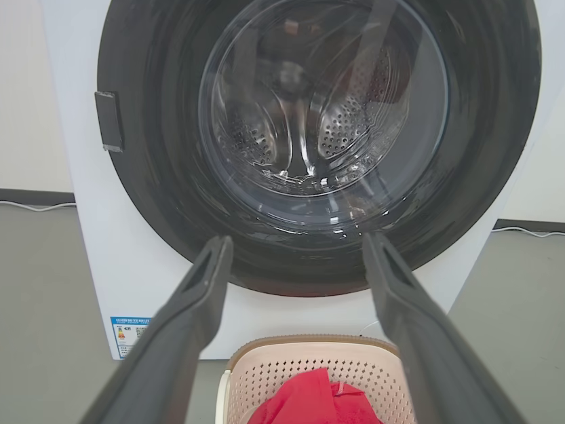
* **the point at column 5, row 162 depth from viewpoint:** 101.2 cm.
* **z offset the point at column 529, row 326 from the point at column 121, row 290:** 26.6 cm.
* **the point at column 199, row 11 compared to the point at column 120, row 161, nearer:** The point at column 199, row 11.
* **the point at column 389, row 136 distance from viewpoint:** 43.5 cm.
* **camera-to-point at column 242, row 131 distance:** 42.6 cm.
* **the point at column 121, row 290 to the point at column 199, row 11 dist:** 41.8 cm.
